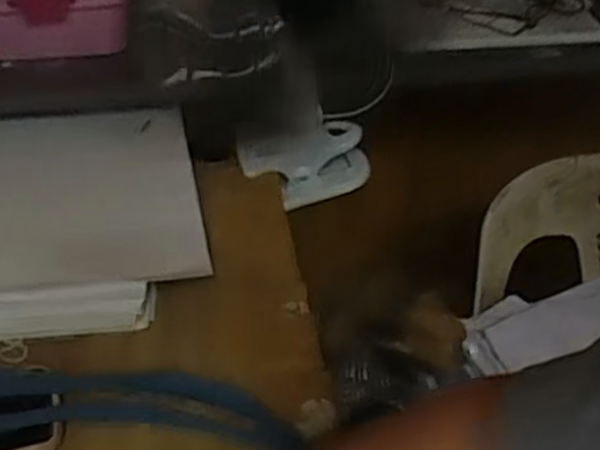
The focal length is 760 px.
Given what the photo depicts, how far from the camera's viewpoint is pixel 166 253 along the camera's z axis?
621 millimetres

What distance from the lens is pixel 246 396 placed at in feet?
1.766

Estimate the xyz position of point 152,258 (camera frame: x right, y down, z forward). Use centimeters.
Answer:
(-12.0, 2.7, 61.3)

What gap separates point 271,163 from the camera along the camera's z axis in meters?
0.775

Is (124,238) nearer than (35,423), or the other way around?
(35,423)

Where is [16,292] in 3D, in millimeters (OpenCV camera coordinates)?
(-218, 52, 579)

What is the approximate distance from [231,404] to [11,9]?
0.510 m

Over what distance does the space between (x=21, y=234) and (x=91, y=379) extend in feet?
0.590

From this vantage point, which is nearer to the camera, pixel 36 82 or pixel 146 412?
pixel 146 412

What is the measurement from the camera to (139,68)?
0.840m

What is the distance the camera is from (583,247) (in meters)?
0.958

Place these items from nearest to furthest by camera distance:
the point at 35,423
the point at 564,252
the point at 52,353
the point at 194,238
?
the point at 35,423
the point at 52,353
the point at 194,238
the point at 564,252

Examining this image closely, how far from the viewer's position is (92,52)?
0.856 m

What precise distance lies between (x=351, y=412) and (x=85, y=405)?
1.316ft

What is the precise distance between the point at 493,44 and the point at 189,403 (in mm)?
522

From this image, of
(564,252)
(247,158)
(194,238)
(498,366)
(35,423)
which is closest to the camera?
(35,423)

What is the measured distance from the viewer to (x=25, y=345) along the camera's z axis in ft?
1.866

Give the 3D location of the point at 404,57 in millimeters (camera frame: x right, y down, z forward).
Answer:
(108, -174, 810)

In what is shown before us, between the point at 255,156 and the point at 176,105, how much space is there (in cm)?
9.7

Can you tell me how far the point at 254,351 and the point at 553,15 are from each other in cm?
53.5

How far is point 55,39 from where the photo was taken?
83.4 cm

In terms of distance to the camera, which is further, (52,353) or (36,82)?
(36,82)

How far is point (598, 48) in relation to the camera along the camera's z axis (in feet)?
2.878
